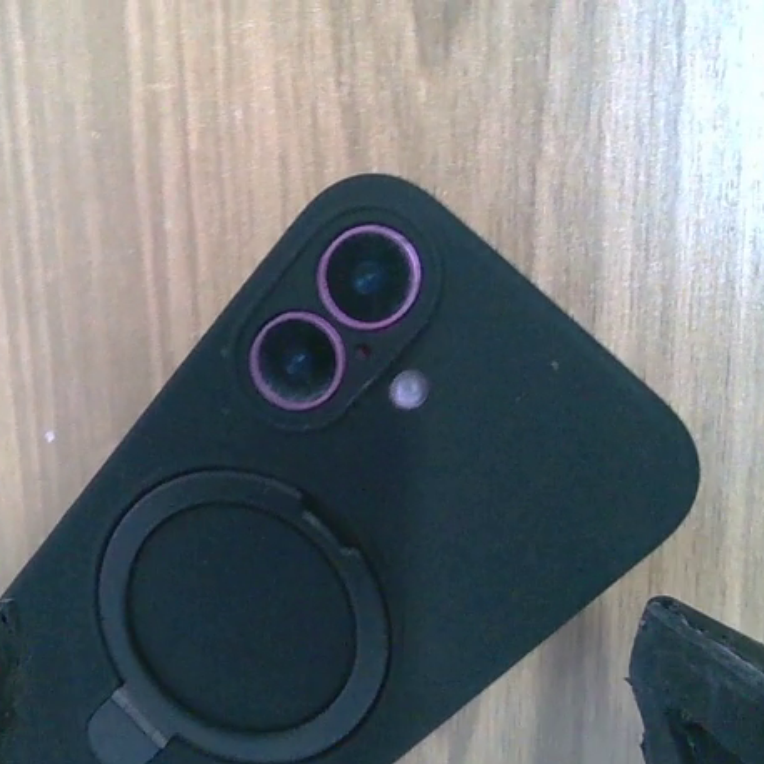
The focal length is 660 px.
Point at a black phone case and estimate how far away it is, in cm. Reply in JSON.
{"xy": [482, 509], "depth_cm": 10.2}
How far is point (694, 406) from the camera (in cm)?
10.2
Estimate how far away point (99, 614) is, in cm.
12.6
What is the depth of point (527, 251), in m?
0.105
